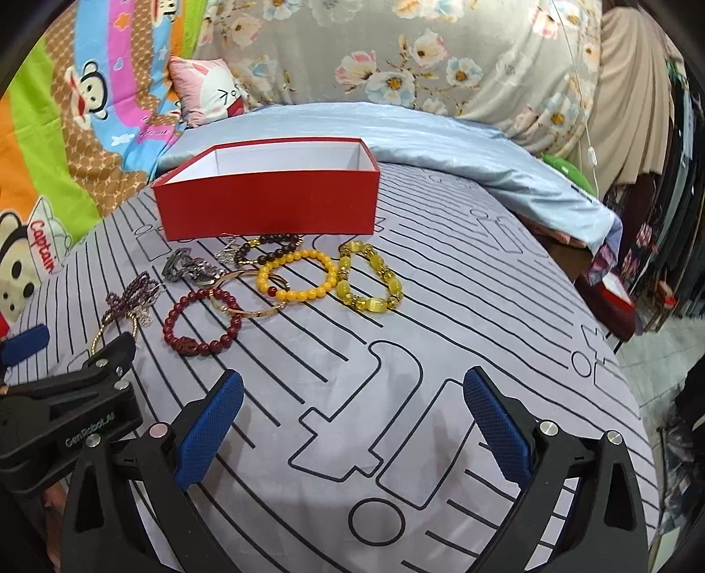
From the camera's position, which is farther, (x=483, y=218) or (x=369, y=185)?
(x=483, y=218)

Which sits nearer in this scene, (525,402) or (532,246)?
(525,402)

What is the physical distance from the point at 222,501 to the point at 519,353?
0.668 feet

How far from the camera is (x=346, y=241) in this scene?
258 millimetres

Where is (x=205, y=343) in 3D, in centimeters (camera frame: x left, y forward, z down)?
(9.5, 15.5, 3.0)

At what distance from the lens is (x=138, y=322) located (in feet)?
0.538

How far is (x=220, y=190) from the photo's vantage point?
21.7 centimetres

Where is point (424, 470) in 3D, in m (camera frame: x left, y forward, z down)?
(-0.035, 0.112, 0.086)

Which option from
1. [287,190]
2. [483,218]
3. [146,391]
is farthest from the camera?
[483,218]

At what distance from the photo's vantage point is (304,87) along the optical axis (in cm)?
95.1

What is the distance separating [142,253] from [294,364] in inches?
8.74

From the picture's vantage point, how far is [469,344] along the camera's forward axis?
172 millimetres

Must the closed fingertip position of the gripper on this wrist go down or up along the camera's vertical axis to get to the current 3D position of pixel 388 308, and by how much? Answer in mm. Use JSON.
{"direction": "up", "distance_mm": 28}

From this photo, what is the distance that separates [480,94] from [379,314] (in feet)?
4.236

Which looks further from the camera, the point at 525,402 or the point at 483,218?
the point at 483,218

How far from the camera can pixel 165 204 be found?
0.215m

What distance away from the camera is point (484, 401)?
92 mm

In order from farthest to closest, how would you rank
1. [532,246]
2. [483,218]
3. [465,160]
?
1. [465,160]
2. [483,218]
3. [532,246]

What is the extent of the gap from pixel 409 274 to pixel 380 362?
0.300 ft

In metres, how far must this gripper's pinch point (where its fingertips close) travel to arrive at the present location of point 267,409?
0.053

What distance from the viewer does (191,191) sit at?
212mm

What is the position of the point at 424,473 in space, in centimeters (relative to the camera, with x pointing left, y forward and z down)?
(-3.5, 11.1, 8.7)

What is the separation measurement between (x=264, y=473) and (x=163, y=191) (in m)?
0.257

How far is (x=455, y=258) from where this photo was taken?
0.804 feet

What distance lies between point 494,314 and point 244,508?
0.687ft

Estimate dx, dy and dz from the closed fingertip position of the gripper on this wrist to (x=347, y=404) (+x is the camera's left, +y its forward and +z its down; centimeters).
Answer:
(0.5, 1.0, 2.1)

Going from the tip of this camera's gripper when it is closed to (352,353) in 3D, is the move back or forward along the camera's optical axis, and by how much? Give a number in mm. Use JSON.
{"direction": "forward", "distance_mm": 36}
